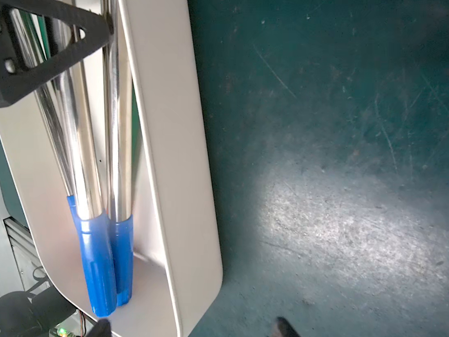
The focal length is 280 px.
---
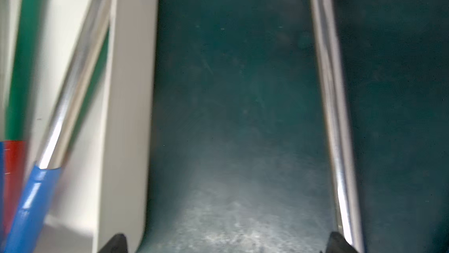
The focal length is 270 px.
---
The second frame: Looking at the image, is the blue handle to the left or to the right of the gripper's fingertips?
left
